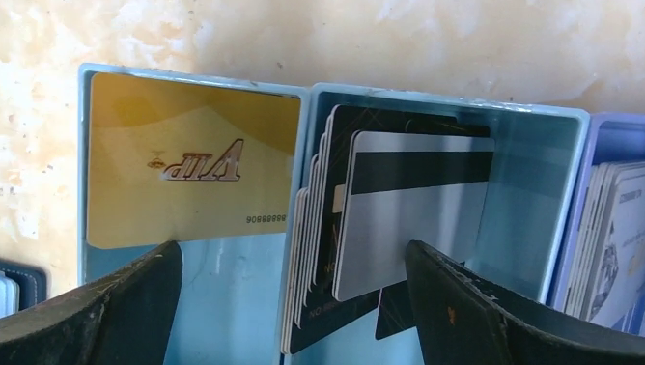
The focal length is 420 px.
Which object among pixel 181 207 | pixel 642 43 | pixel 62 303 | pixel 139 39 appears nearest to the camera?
pixel 62 303

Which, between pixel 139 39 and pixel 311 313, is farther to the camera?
pixel 139 39

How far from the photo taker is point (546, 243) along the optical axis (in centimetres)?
12.6

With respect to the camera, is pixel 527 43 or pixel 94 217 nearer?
pixel 94 217

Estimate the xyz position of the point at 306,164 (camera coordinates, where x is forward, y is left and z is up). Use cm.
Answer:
(11.6, 0.5, 0.5)

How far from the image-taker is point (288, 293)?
124 mm

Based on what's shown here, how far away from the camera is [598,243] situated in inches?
4.88

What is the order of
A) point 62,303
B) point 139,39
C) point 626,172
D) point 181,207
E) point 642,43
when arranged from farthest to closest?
point 139,39 > point 642,43 > point 181,207 > point 626,172 > point 62,303

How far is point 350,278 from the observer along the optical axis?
0.444 ft

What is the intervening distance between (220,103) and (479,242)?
118mm

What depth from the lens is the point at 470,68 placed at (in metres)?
0.182

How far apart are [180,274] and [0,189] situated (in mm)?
150

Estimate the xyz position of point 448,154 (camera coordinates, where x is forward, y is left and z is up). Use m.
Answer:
(0.153, -0.045, 0.010)

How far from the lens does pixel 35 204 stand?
0.706 ft

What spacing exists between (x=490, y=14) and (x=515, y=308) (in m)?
0.134

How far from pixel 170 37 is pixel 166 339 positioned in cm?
13.6

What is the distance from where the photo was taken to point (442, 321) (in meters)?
0.111

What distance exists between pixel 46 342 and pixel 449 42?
175 millimetres

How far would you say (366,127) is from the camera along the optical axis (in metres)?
0.124

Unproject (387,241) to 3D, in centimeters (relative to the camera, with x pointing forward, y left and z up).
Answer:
(14.3, -2.2, -2.0)

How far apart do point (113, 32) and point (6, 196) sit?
0.109 metres

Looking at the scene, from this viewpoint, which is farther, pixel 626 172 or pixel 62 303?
pixel 626 172

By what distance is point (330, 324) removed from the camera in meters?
0.140
